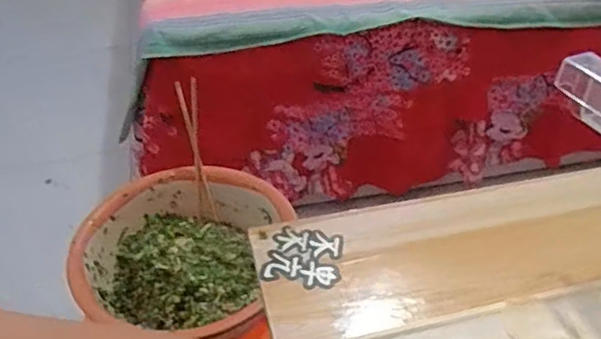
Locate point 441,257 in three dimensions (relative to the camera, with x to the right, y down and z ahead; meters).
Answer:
(0.140, 0.087, 0.580)

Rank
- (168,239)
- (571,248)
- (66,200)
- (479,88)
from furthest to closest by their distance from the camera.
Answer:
(66,200) > (479,88) > (168,239) > (571,248)

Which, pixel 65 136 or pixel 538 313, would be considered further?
pixel 65 136

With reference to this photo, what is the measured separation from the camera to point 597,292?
54.3 centimetres

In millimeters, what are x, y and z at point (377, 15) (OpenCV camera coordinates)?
(149, -295, 1121)

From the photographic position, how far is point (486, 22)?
3.847ft

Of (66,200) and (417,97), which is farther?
(66,200)

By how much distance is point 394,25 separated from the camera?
1.129m

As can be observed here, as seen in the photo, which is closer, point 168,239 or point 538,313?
point 538,313

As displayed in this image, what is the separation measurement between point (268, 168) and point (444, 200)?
0.655 m

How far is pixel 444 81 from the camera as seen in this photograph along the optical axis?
1.225 meters

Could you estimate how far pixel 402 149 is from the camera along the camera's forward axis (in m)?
1.294

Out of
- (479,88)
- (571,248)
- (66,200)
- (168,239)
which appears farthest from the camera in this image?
(66,200)

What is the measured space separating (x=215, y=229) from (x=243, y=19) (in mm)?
435

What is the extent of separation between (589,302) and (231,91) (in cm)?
78.2

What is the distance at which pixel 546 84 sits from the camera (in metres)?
1.272

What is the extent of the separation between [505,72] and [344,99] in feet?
1.149

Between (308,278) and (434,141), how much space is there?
2.707 ft

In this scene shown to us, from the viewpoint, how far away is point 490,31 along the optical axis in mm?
1177

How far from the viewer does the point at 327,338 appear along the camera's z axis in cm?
50.9

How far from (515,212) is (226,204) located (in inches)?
16.65

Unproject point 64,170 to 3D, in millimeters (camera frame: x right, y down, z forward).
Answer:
(-659, 4, 1627)

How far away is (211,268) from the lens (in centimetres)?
79.0
